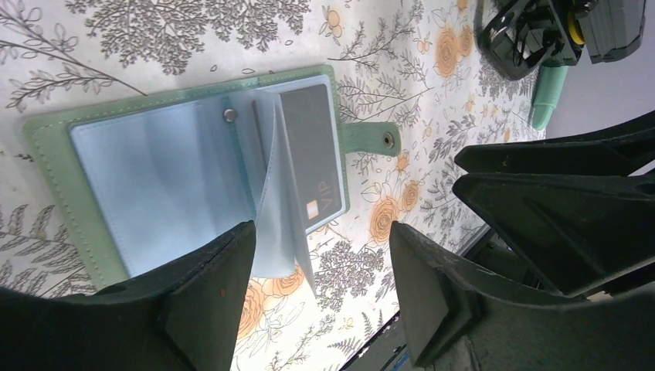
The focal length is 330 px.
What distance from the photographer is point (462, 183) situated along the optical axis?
0.580 feet

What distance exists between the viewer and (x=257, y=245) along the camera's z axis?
159 millimetres

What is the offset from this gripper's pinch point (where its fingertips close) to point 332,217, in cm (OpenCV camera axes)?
(0.4, 0.1, 7.9)

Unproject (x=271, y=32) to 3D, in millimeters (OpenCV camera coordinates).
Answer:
(-32, -87, 183)

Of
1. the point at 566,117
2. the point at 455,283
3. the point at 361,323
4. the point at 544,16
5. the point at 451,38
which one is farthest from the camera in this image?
the point at 566,117

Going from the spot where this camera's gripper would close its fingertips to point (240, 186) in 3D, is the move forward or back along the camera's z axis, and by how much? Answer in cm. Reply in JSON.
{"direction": "forward", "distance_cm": 2.9}

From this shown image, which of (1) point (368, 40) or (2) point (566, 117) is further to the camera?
(2) point (566, 117)

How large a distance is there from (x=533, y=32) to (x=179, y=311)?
461 mm

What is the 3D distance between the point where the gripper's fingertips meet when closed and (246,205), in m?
0.055

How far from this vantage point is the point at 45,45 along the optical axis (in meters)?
0.120

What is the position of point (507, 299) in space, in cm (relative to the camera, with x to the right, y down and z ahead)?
(3.6, 2.2, 6.6)

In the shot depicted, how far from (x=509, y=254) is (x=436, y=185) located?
17.0cm

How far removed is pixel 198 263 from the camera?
9.3cm

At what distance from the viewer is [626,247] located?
15.2 cm

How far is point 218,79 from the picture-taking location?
6.56 inches

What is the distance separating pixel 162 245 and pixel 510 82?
18.16 inches

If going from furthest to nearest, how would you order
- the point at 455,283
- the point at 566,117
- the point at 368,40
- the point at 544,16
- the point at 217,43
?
the point at 566,117 > the point at 544,16 > the point at 368,40 > the point at 217,43 > the point at 455,283

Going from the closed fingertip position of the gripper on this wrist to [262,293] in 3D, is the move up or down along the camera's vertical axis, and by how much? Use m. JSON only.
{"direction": "down", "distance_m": 0.047}

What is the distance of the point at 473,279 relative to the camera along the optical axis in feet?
0.272

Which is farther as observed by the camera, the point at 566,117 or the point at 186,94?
the point at 566,117

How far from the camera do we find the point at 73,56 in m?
0.125

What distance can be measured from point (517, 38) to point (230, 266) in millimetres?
402

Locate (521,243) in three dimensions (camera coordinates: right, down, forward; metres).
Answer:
(0.102, 0.029, 0.175)

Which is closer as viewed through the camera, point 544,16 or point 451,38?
point 451,38

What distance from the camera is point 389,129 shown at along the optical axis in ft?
0.653

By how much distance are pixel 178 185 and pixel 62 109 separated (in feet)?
0.172
